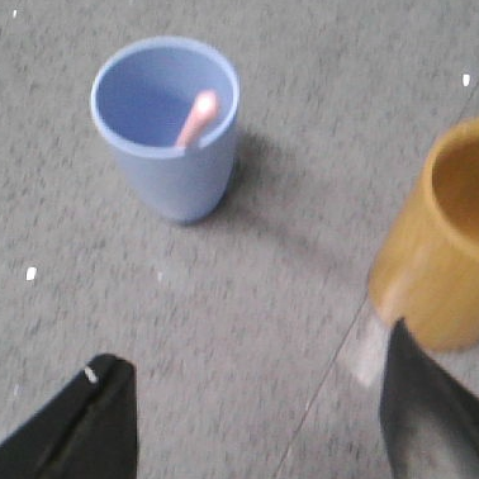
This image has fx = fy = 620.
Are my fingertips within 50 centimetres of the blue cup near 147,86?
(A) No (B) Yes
B
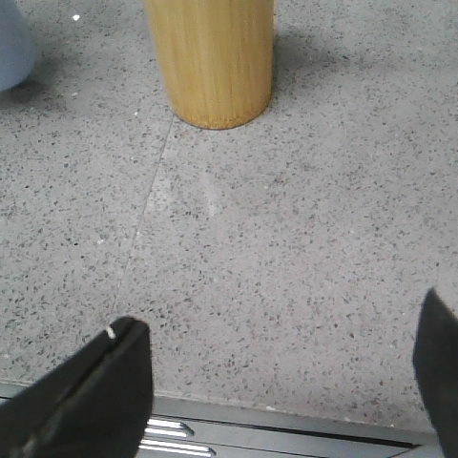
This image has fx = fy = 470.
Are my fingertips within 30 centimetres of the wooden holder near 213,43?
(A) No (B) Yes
B
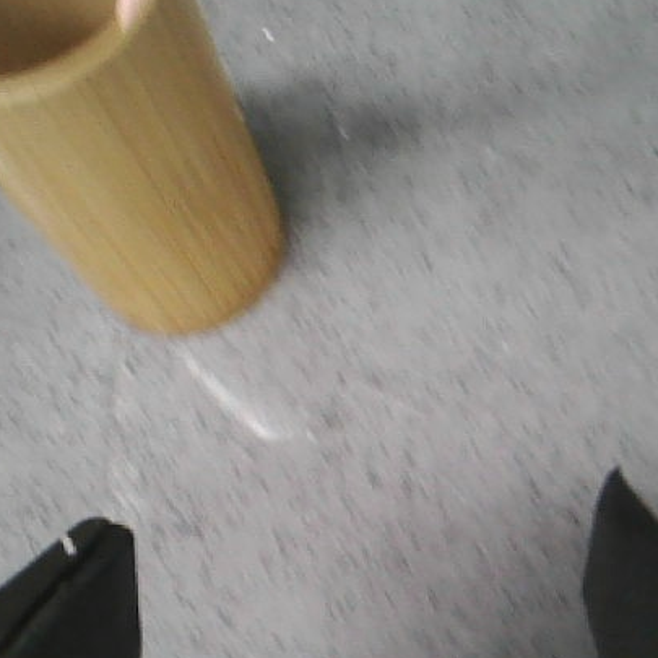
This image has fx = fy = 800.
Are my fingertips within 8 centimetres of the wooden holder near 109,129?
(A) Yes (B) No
B
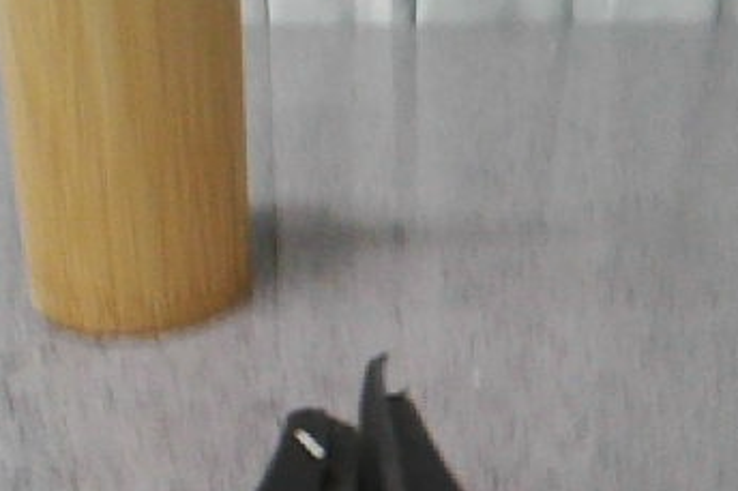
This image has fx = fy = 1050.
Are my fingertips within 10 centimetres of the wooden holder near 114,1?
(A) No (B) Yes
A
